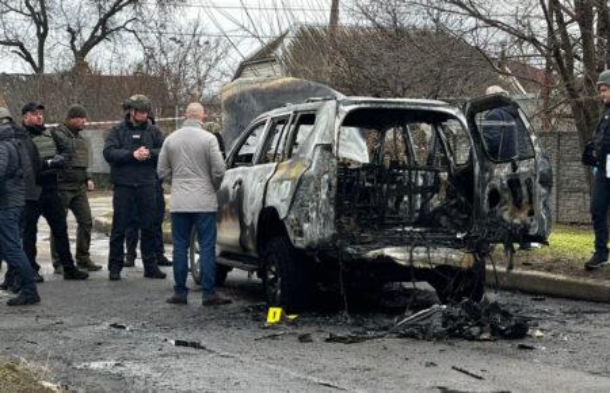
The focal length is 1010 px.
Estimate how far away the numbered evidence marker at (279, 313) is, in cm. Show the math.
Edges: (266, 315), (298, 315)
Physical span across the line of sight ≈ 25.6 cm
Span in the image = 298 - 266 = 32 px
Depth = focal length × physical span / span in the image = 1010 × 25.6 / 32 = 808.0 cm
